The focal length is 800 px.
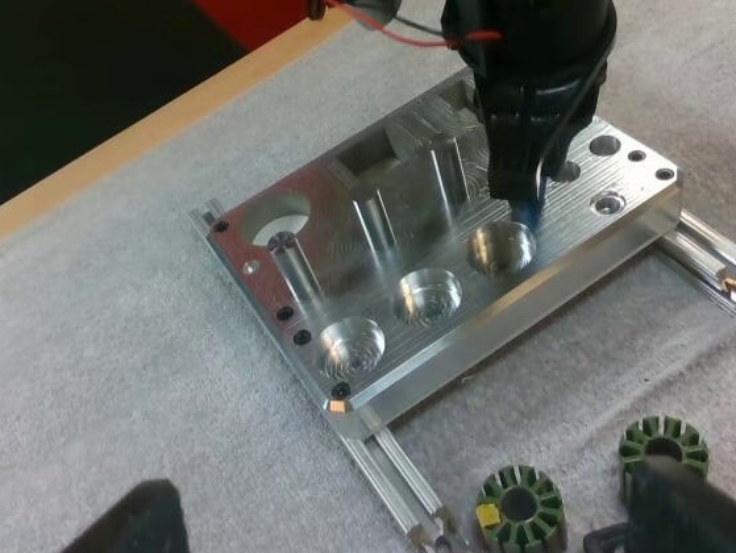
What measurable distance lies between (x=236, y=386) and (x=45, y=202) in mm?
288

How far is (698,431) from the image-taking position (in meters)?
0.37

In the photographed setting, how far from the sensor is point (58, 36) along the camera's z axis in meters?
0.94

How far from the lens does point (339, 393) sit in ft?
1.36

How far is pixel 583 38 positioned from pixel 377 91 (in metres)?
0.34

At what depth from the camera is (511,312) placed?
437 millimetres

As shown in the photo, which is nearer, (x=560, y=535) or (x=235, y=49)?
(x=560, y=535)

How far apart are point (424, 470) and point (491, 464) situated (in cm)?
3.7

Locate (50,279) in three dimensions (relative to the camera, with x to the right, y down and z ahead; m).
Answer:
(-0.240, 0.003, 0.614)

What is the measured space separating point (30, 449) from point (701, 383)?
40.5 cm

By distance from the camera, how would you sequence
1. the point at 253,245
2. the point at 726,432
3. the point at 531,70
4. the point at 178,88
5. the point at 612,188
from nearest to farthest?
the point at 531,70 → the point at 726,432 → the point at 612,188 → the point at 253,245 → the point at 178,88

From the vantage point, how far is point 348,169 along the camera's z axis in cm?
52.6

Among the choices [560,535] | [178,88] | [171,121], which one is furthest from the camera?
[178,88]

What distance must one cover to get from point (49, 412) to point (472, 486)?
285 millimetres

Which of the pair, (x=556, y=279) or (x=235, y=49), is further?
(x=235, y=49)

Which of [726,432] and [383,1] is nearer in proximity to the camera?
[383,1]

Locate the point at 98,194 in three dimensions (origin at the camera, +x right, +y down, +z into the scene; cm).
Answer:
(-22.2, -6.8, 66.6)

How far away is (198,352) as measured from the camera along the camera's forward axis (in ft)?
1.74

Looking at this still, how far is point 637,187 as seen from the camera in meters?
0.45

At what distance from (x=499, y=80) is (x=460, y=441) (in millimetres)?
200

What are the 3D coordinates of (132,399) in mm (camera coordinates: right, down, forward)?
(-152, 79, 520)

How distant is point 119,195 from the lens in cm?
65.9

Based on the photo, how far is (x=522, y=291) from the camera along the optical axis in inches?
17.05
